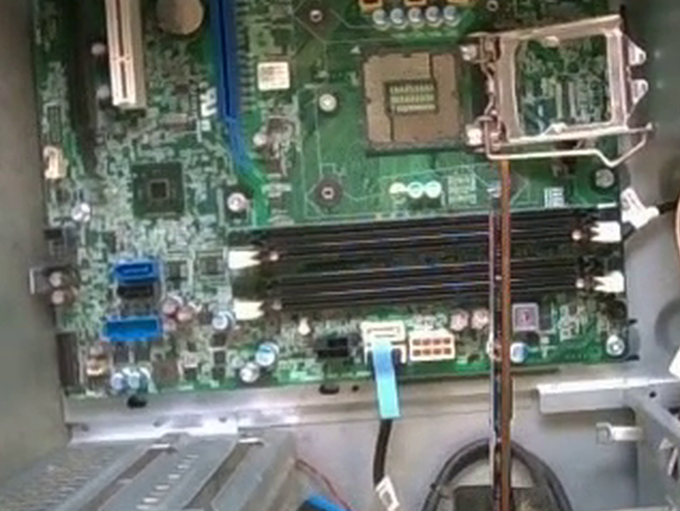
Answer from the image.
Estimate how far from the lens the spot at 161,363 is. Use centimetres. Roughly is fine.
37 centimetres.

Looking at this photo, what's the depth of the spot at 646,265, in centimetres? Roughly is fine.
36 centimetres.

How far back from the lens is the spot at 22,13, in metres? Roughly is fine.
0.37 metres.

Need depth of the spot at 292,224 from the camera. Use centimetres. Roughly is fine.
37 centimetres.

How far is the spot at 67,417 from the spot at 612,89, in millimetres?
272 millimetres.

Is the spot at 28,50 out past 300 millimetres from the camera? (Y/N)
Y.

